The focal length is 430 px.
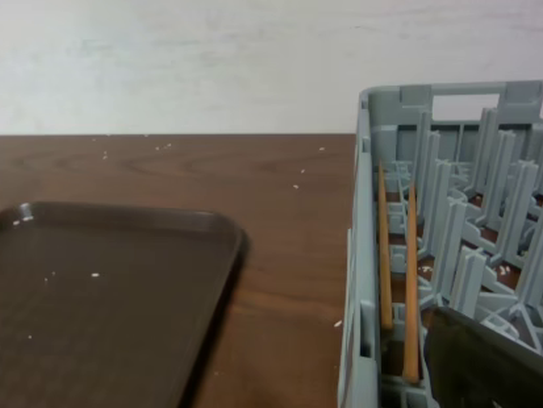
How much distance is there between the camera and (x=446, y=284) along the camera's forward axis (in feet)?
1.041

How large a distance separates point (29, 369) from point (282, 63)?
0.460m

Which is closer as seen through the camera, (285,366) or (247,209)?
(285,366)

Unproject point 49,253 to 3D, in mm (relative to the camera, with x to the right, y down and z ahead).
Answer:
(-225, 51, 407)

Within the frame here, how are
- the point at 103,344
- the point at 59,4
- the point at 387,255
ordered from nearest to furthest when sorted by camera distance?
the point at 103,344, the point at 387,255, the point at 59,4

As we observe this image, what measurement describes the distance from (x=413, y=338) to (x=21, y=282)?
33.2 centimetres

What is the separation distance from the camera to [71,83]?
2.115ft

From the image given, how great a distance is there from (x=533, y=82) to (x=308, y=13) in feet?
0.834

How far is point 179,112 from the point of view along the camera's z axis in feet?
2.099

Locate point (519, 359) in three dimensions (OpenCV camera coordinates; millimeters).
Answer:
(40, 25, 77)

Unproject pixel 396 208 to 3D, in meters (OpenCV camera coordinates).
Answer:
(0.116, 0.004, 0.425)

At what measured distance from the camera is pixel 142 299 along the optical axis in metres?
0.349

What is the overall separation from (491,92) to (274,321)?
1.023 feet

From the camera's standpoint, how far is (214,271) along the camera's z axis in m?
0.377

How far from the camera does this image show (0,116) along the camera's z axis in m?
0.705

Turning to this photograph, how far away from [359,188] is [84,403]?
22.9 cm

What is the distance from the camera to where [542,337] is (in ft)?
0.948

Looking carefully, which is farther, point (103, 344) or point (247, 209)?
point (247, 209)

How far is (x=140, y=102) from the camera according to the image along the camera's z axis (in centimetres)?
64.1

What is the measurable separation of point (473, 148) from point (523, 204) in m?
0.163

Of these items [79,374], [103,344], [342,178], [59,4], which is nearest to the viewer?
[79,374]

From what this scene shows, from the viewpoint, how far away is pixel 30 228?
1.475 feet

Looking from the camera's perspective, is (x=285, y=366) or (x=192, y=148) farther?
(x=192, y=148)
